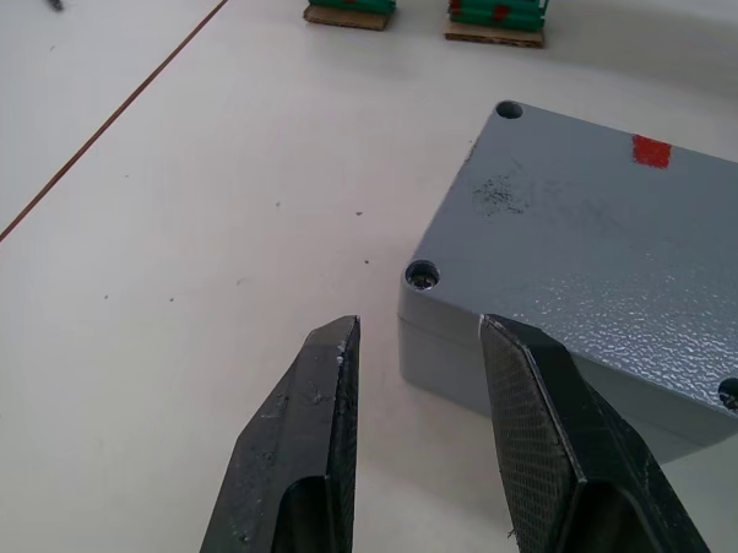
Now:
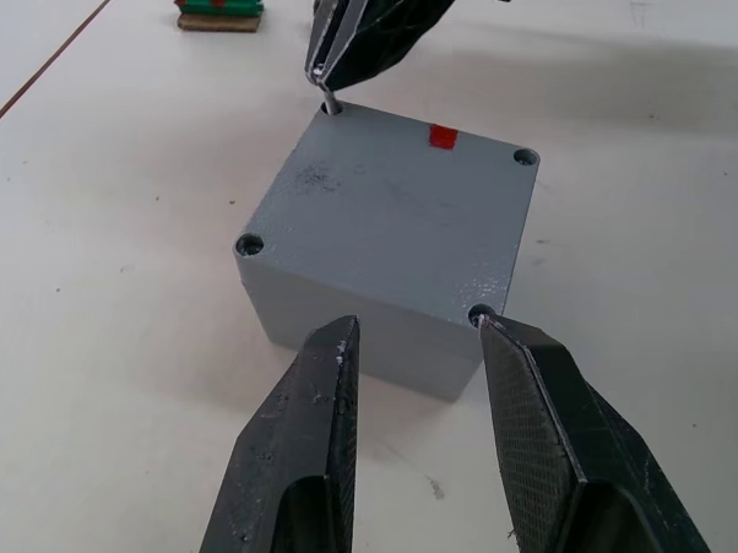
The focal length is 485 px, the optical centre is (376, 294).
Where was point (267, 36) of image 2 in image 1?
[397, 33]
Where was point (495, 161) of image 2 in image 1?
[723, 184]
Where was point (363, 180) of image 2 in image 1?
[556, 201]
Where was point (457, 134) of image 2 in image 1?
[671, 149]
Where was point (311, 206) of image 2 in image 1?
[494, 230]
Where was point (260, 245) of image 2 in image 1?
[432, 276]
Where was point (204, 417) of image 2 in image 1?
hidden
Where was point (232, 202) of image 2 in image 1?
[360, 214]
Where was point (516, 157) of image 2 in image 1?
out of view
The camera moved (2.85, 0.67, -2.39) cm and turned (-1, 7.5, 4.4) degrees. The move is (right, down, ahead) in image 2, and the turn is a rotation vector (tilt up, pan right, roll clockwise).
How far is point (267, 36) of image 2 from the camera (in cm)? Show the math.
Match in image 1: (397, 33)
Lens distortion: small
Without the rotation = (397, 33) rotated by (1, -7.5, -4.4) degrees = (313, 22)
Disparity in x = 313 - 267 = 46 px
Pixels from centre = 313 - 376 = -63 px
Depth = (focal length * move right - pixels from centre * move ahead) / disparity = (485 * 2.85 - (-63) * (-2.39)) / 46 = (1382.25 - 150.57) / 46 = 1231.68 / 46 = 26.8 cm
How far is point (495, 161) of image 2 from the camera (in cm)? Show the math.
Match in image 1: (723, 184)
Lens distortion: small
Without the rotation = (723, 184) rotated by (1, -7.5, -4.4) degrees = (627, 162)
Disparity in x = 627 - 495 = 132 px
Pixels from centre = 627 - 376 = 251 px
Depth = (focal length * move right - pixels from centre * move ahead) / disparity = (485 * 2.85 - 251 * (-2.39)) / 132 = (1382.25 - (-599.89)) / 132 = 1982.14 / 132 = 15.0 cm
